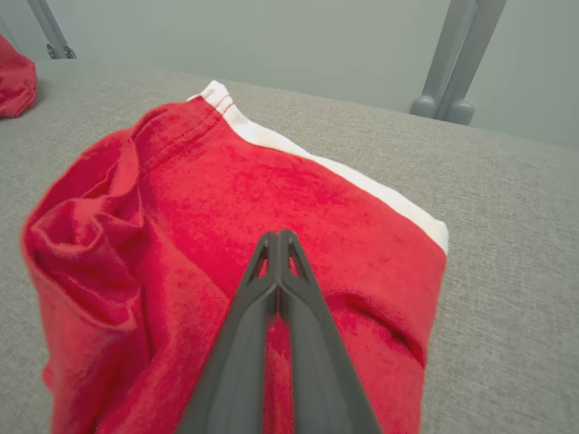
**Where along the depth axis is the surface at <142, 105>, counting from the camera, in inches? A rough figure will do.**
It's about 11 inches away.

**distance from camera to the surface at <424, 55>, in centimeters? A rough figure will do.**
That's 47 centimeters.

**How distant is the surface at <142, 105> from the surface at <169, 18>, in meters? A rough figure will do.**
About 0.44 meters, straight-line.

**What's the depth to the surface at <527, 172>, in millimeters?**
214 millimeters from the camera.

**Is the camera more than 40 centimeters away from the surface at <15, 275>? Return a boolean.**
false

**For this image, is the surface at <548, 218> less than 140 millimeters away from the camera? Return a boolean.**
false

